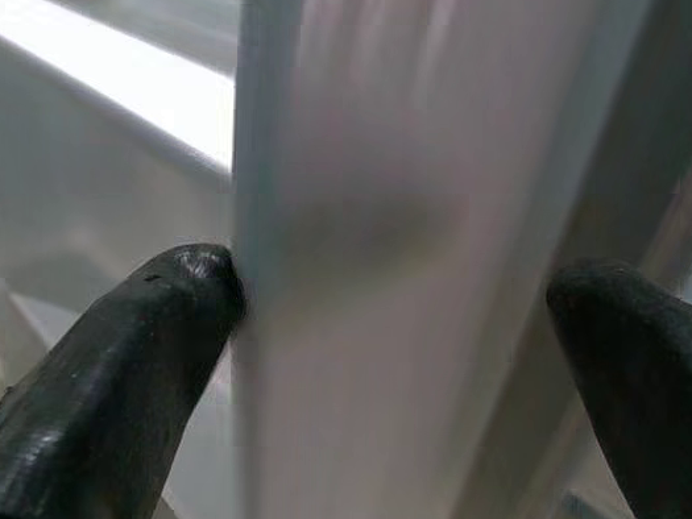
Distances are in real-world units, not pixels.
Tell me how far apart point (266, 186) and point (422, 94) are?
0.103 feet

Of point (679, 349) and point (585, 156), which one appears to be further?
point (585, 156)

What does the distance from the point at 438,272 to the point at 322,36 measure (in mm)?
55

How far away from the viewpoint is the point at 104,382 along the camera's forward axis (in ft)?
0.198

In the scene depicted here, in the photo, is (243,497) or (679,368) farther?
(243,497)

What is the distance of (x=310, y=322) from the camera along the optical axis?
0.108 m

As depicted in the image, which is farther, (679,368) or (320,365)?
(320,365)

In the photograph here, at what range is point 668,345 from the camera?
0.071 meters

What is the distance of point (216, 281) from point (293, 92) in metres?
0.034

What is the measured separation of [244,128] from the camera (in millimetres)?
92

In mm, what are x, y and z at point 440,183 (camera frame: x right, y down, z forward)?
(18, -15, 104)

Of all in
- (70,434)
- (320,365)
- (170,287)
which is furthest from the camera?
(320,365)

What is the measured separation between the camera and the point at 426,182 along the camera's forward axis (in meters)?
0.102

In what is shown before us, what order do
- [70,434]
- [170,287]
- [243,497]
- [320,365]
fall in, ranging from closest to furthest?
[70,434]
[170,287]
[320,365]
[243,497]

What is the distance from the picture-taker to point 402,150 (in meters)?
0.096

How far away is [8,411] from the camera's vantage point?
2.25 inches

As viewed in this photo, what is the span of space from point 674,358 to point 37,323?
42.2 cm

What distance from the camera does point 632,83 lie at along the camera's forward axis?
0.379ft

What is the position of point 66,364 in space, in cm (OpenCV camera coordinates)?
(-3.2, 1.2, 6.1)

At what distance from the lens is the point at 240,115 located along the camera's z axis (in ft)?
0.302

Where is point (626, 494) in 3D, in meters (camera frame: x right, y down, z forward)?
(0.041, 0.034, 0.079)

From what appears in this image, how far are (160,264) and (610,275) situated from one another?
7.4cm
